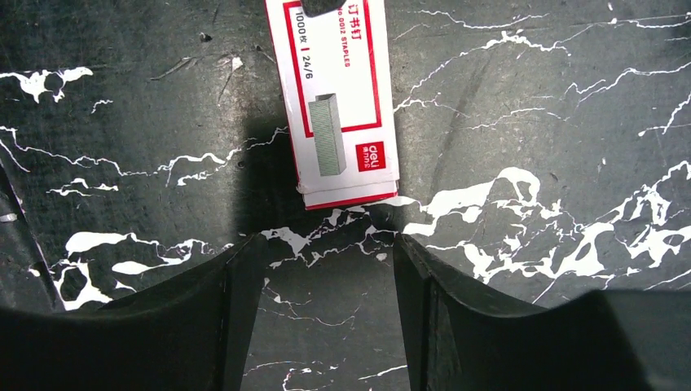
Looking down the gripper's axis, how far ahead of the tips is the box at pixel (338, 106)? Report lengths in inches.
0.8 in.
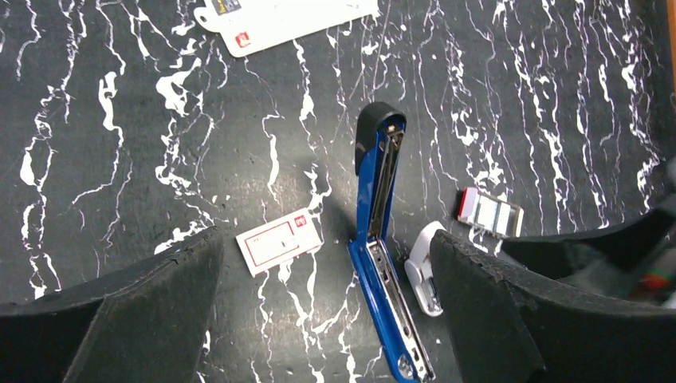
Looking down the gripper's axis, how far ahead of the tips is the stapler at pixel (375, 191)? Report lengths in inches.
3.5 in.
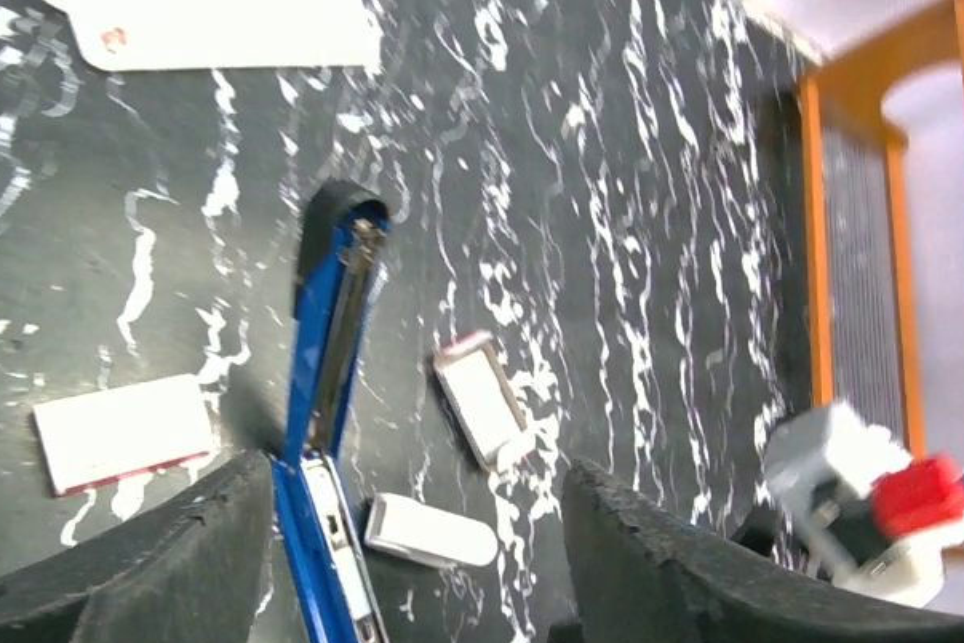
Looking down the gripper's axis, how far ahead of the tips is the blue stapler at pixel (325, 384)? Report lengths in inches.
4.5 in.
